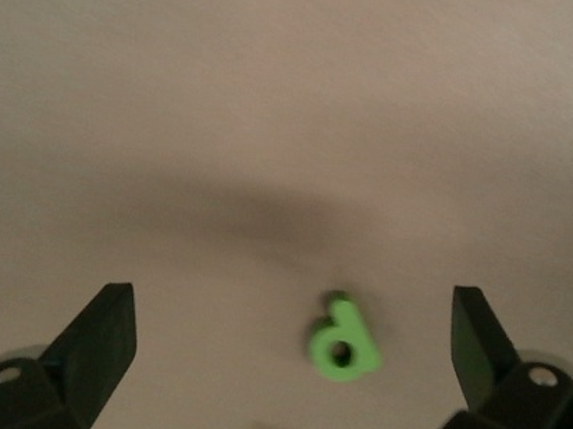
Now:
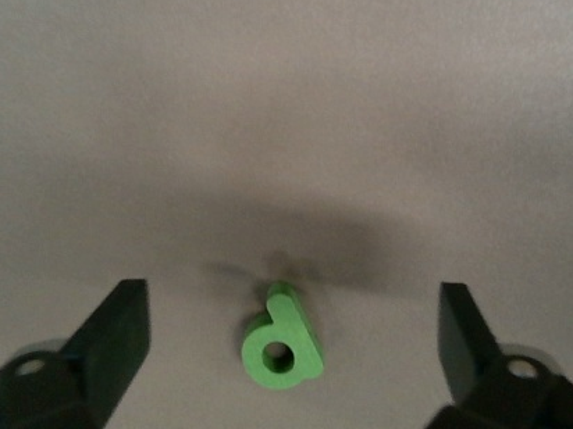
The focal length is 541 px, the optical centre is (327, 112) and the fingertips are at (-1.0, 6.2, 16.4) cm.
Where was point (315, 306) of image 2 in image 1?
[370, 310]
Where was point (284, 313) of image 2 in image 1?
[345, 316]
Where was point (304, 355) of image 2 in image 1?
[364, 352]
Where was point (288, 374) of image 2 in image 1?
[350, 368]
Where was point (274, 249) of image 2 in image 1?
[332, 259]
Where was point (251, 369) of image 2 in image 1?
[317, 365]
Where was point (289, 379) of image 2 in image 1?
[352, 373]
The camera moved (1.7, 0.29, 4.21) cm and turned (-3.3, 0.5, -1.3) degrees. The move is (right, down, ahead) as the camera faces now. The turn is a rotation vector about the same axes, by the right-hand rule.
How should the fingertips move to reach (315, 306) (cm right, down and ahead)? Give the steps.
In image 1: (370, 310)
Lens distortion: small
Corrected for the turn = (370, 310) rotated by (3.3, -0.5, 1.3) degrees = (360, 276)
Parallax in x = 360 - 315 = 45 px
Pixels from centre = 360 - 327 = 33 px
Depth = (focal length * move right - pixels from centre * move ahead) / parallax = (541 * 1.7 - 33 * 4.21) / 45 = (919.7 - 138.93) / 45 = 780.77 / 45 = 17.4 cm
Right of the camera = (x - centre x) * depth / focal length = (315 - 327) * 17.4 / 541 = -0.4 cm
Down from the camera = (y - centre y) * depth / focal length = (306 - 112) * 17.4 / 541 = 6.2 cm
From the fingertips = (right, down, depth) - fingertips = (-0.4, 6.2, 17.4) - (-1.0, 6.2, 16.4) = (0.6, 0.0, 1.0) cm
Between the fingers? maybe
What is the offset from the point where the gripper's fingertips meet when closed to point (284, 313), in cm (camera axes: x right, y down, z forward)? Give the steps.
In image 1: (345, 316)
Lens distortion: small
Corrected for the turn = (345, 316) rotated by (3.3, -0.5, 1.3) degrees = (336, 281)
Parallax in x = 336 - 284 = 52 px
Pixels from centre = 336 - 327 = 9 px
Depth = (focal length * move right - pixels from centre * move ahead) / parallax = (541 * 1.7 - 9 * 4.21) / 52 = (919.7 - 37.89) / 52 = 881.81 / 52 = 17.0 cm
Right of the camera = (x - centre x) * depth / focal length = (284 - 327) * 17.0 / 541 = -1.4 cm
Down from the camera = (y - centre y) * depth / focal length = (313 - 112) * 17.0 / 541 = 6.3 cm
From the fingertips = (right, down, depth) - fingertips = (-1.4, 6.3, 17.0) - (-1.0, 6.2, 16.4) = (-0.4, 0.1, 0.6) cm
Between the fingers? maybe
